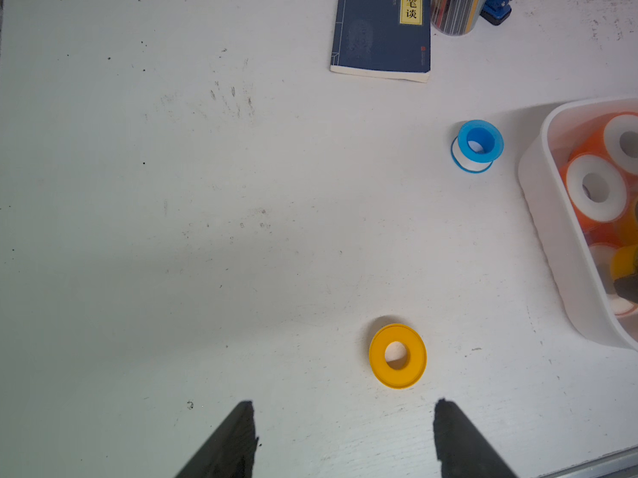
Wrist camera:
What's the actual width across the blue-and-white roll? 0.050m
